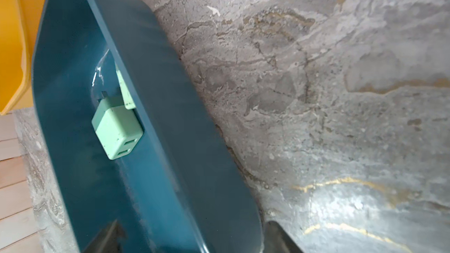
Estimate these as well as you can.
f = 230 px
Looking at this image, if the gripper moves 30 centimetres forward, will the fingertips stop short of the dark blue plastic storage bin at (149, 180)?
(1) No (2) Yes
(1) No

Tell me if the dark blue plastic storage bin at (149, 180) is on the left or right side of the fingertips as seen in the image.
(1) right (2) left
(2) left

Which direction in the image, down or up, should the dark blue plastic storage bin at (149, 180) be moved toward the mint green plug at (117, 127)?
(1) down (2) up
(2) up

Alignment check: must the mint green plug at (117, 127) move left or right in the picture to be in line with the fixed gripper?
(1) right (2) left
(1) right

